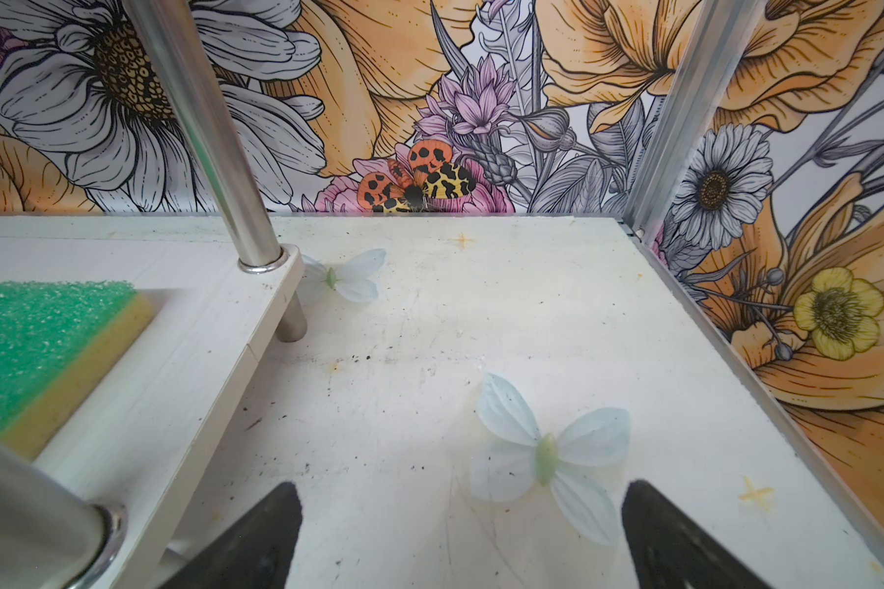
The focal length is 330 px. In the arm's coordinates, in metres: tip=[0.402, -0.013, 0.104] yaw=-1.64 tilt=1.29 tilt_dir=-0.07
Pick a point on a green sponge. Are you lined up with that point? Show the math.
Green sponge: pixel (70, 328)
Spot straight below the gripper: (452, 581)
Gap right in the picture ≈ -0.174 m
Gap up in the picture ≈ 0.071 m
Picture right, in the arm's axes = (cos(yaw), sin(yaw)) = (cos(-1.64), sin(-1.64)) = (-0.069, -0.998)
Picture up, in the arm's axes = (-sin(yaw), cos(yaw)) = (0.998, -0.069)
Move = gap right · picture right + gap up · picture up = -0.174 · (-0.069, -0.998) + 0.071 · (0.998, -0.069) = (0.083, 0.169) m
New position = tip + move = (0.402, -0.013) + (0.083, 0.169) = (0.485, 0.156) m
Distance to move = √(0.083² + 0.169²) = 0.188 m
Lined up (within 0.02 m)? 0.188 ≥ 0.02, so no
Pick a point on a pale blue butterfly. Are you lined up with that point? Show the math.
Pale blue butterfly: pixel (528, 457)
Spot straight below the gripper: (452, 581)
Gap right in the picture ≈ 0.047 m
Gap up in the picture ≈ 0.059 m
Picture right, in the arm's axes = (cos(yaw), sin(yaw)) = (cos(-1.64), sin(-1.64)) = (-0.069, -0.998)
Picture up, in the arm's axes = (-sin(yaw), cos(yaw)) = (0.998, -0.069)
Move = gap right · picture right + gap up · picture up = 0.047 · (-0.069, -0.998) + 0.059 · (0.998, -0.069) = (0.056, -0.051) m
New position = tip + move = (0.402, -0.013) + (0.056, -0.051) = (0.458, -0.064) m
Distance to move = √(0.056² + (-0.051)²) = 0.076 m
Lined up (within 0.02 m)? 0.076 ≥ 0.02, so no
